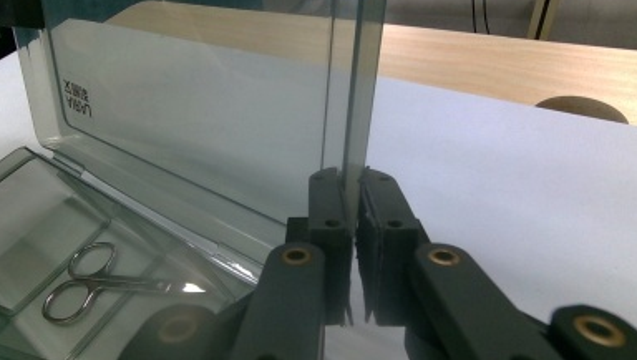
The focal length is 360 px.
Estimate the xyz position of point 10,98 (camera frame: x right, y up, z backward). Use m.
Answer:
(-0.288, 0.076, -0.334)

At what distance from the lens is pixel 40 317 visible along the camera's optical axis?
171 mm

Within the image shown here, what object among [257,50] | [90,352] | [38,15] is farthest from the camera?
[38,15]

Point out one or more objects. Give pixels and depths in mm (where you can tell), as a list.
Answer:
- open box [15,228]: 214 mm
- pale wooden strip [506,60]: 264 mm
- clear lid [214,110]

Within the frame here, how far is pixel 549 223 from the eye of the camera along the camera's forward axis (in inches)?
6.01

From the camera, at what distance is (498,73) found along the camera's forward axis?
0.26 metres

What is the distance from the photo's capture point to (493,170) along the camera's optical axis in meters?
0.18

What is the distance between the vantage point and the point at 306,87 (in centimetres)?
10.2

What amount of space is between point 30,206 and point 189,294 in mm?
131

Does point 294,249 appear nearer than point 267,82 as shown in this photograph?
Yes

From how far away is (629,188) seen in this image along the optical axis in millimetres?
155

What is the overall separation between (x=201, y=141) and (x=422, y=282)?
123mm

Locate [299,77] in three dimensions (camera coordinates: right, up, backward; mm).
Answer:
(-5, 29, -102)

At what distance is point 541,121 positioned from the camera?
0.623 ft

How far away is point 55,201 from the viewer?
22.2cm

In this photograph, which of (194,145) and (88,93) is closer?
(194,145)

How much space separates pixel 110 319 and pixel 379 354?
12.0 cm

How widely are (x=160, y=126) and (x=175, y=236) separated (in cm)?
5.5
